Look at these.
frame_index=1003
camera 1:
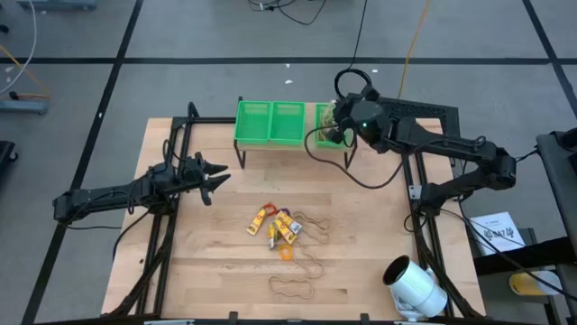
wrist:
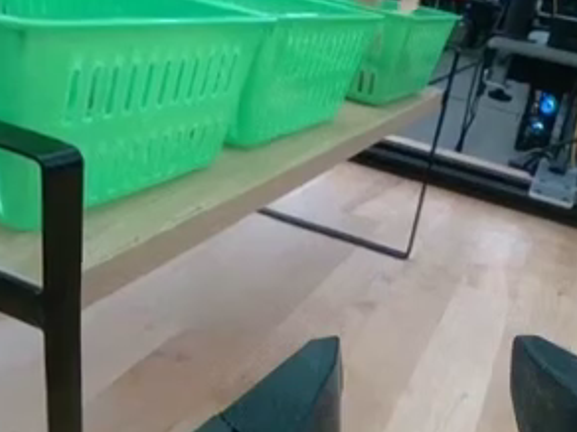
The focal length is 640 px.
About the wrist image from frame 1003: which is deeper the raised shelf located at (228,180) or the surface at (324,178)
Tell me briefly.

The surface at (324,178).

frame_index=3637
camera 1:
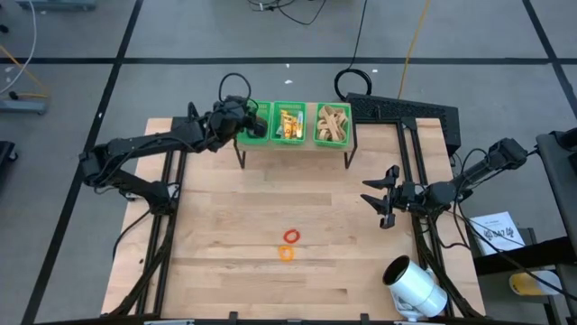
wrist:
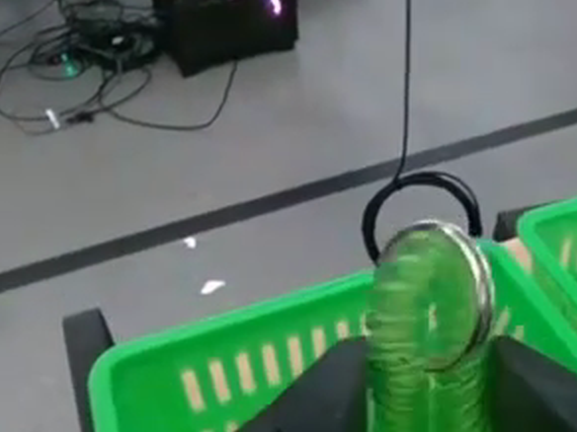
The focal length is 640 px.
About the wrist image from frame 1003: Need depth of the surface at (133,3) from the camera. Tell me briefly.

It's 26 cm away.

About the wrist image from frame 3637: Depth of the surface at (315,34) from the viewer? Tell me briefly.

234 cm, roughly.

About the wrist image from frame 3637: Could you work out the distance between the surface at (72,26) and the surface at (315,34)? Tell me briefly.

Roughly 82 cm in a straight line.

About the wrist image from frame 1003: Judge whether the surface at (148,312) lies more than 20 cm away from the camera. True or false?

true

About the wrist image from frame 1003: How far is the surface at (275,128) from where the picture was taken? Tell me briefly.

Estimated at 28 cm.

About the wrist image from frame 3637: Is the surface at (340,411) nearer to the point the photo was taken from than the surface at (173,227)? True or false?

true

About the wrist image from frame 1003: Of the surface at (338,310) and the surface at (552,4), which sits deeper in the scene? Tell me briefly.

The farther one is the surface at (552,4).

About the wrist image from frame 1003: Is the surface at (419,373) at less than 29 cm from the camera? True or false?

false

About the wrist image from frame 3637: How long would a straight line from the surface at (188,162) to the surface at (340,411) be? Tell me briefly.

~179 cm

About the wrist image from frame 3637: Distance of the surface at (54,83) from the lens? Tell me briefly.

The depth is 218 cm.

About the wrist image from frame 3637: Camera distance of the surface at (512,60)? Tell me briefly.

I'd say 215 cm.

